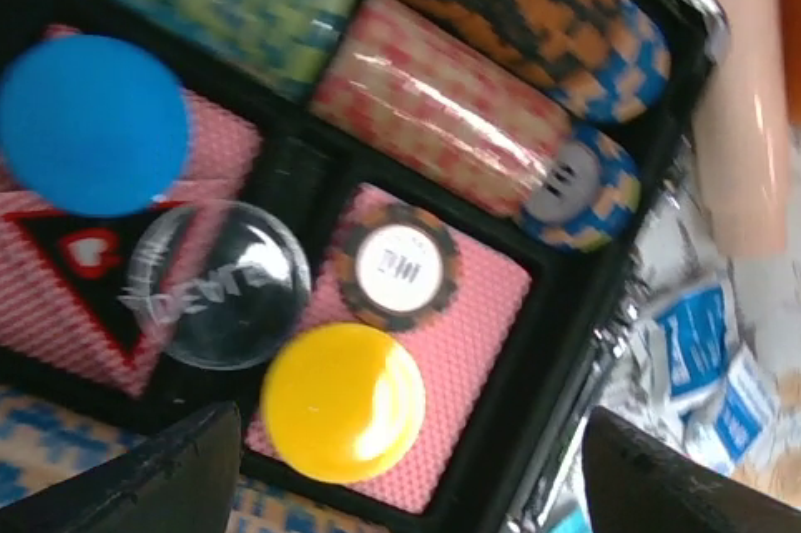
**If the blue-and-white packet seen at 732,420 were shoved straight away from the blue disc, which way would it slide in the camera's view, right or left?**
Right.

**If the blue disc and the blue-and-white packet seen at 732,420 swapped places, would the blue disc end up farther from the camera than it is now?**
Yes.

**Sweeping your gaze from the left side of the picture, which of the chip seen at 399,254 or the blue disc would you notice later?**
The chip.

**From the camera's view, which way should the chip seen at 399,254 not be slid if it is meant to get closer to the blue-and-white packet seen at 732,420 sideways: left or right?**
Left.

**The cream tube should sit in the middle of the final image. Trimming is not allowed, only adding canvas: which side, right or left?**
Right.

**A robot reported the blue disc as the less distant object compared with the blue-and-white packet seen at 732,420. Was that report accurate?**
Yes.

